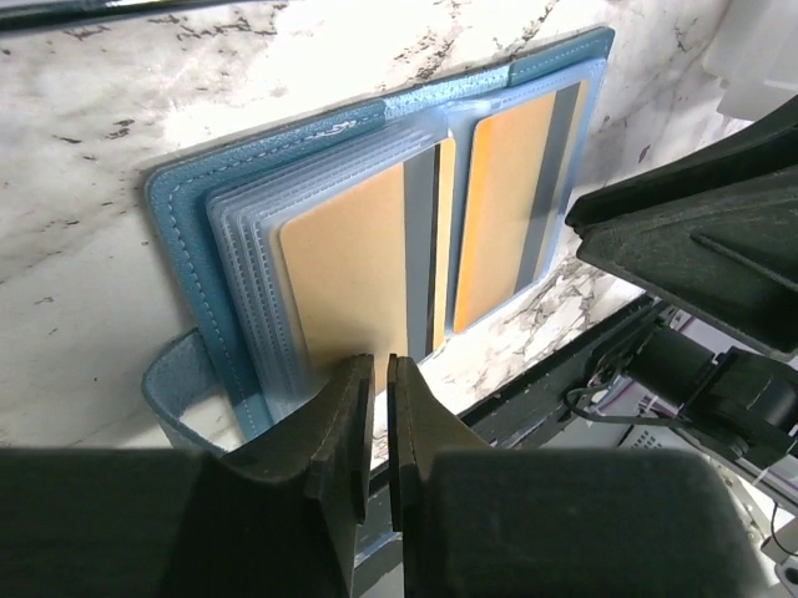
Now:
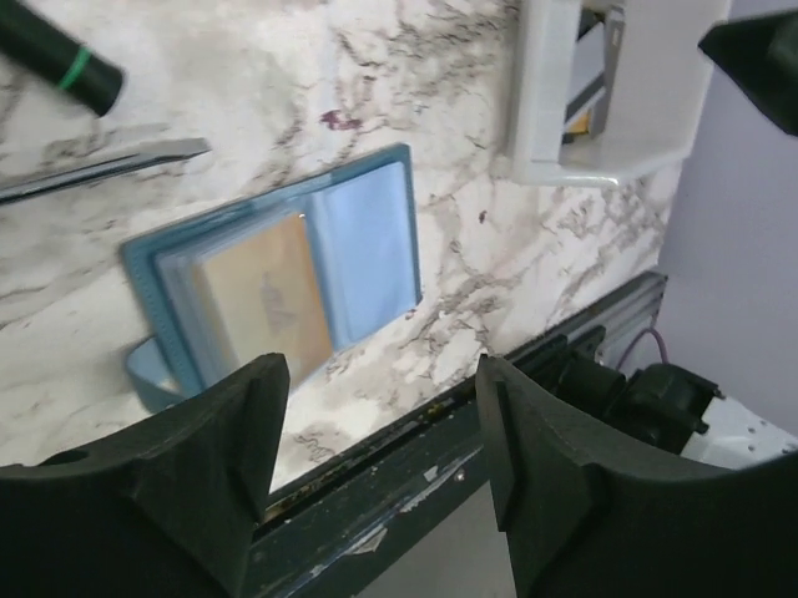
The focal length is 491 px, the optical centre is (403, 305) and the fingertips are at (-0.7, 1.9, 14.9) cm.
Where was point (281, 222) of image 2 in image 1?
[421, 151]
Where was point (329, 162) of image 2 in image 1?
[506, 45]
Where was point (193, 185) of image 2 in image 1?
[287, 58]
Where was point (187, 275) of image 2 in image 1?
[261, 242]
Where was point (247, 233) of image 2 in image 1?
[368, 169]
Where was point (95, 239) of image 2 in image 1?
[90, 159]
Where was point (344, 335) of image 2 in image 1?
[461, 317]
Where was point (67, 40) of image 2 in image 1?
out of view
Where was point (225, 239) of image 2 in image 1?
[331, 178]
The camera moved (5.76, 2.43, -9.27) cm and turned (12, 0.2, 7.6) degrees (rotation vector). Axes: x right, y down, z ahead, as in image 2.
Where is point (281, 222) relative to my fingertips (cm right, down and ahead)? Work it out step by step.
Same point in image 1: (421, 151)
Lens distortion: small
With the camera's turn undone = (421, 151) rotated by (-12, -0.2, -7.6) degrees = (406, 257)
Shift in x = 406 − 281 = 125 px
Pixels from centre = 406 − 403 = 3 px
Depth = (focal length × move right − pixels from centre × move ahead) / shift = (491 × 5.76 − 3 × (-9.27)) / 125 = (2828.16 − (-27.81)) / 125 = 2855.97 / 125 = 22.8 cm
Right of the camera = (x − centre x) × depth / focal length = (281 − 403) × 22.8 / 491 = -5.7 cm
Down from the camera = (y − centre y) × depth / focal length = (222 − 305) × 22.8 / 491 = -3.9 cm
Offset = (right, down, depth) − fingertips = (-5.7, -3.9, 22.8) − (-0.7, 1.9, 14.9) = (-5.0, -5.8, 7.9) cm
If I closed now, would that point be between the fingertips? no
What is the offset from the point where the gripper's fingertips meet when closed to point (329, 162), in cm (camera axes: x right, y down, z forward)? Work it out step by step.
Same point in image 1: (506, 45)
Lens distortion: small
With the camera's turn undone = (506, 45) rotated by (-12, -0.2, -7.6) degrees = (470, 155)
Shift in x = 470 − 329 = 141 px
Pixels from centre = 470 − 403 = 67 px
Depth = (focal length × move right − pixels from centre × move ahead) / shift = (491 × 5.76 − 67 × (-9.27)) / 141 = (2828.16 − (-621.09)) / 141 = 3449.25 / 141 = 24.5 cm
Right of the camera = (x − centre x) × depth / focal length = (329 − 403) × 24.5 / 491 = -3.7 cm
Down from the camera = (y − centre y) × depth / focal length = (162 − 305) × 24.5 / 491 = -7.1 cm
Offset = (right, down, depth) − fingertips = (-3.7, -7.1, 24.5) − (-0.7, 1.9, 14.9) = (-3.0, -9.0, 9.6) cm
If I closed now, would that point be between the fingertips? no
